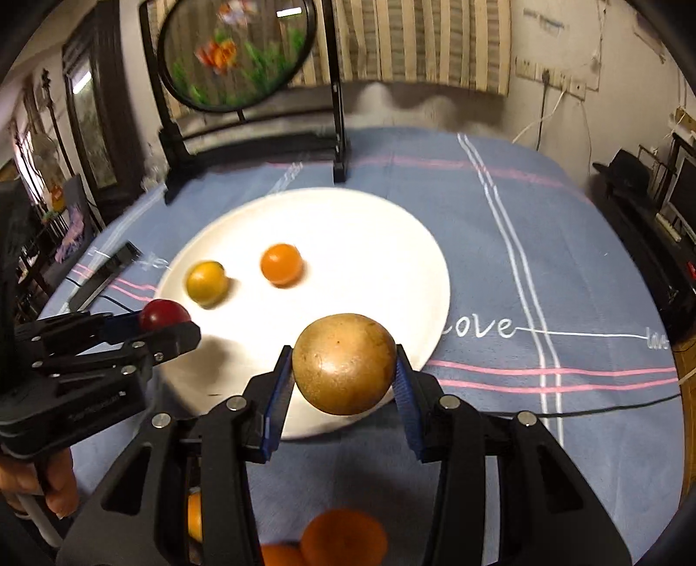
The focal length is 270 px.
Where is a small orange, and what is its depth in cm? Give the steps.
Location: (281, 262)
Endpoints: (272, 245), (290, 283)
Span in pixels = sqrt((290 - 272)**2 + (283 - 245)**2) = 42 px
True span ~ 3.5 cm
Distance = focal length * true span / span in pixels = 270 * 3.5 / 42 = 22.5 cm
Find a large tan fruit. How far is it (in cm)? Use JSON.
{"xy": [344, 356], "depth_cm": 9.7}
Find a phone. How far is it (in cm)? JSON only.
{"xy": [114, 266], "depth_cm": 29.3}
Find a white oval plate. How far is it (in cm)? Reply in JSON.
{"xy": [373, 262], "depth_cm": 24.0}
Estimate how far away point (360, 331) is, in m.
0.104
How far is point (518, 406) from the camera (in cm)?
14.1
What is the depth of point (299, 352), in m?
0.105
